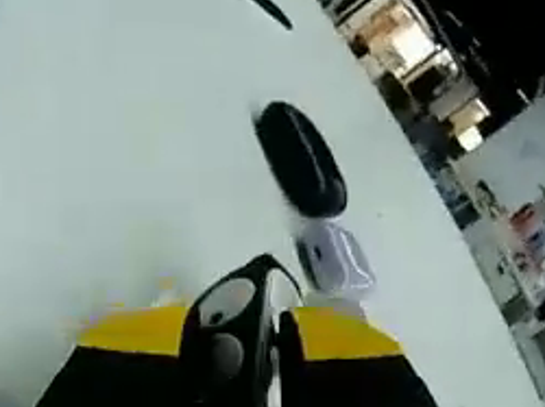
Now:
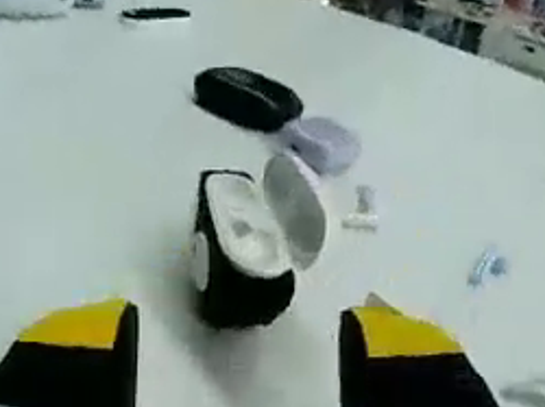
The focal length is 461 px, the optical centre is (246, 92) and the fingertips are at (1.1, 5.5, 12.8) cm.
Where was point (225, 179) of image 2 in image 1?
[279, 280]
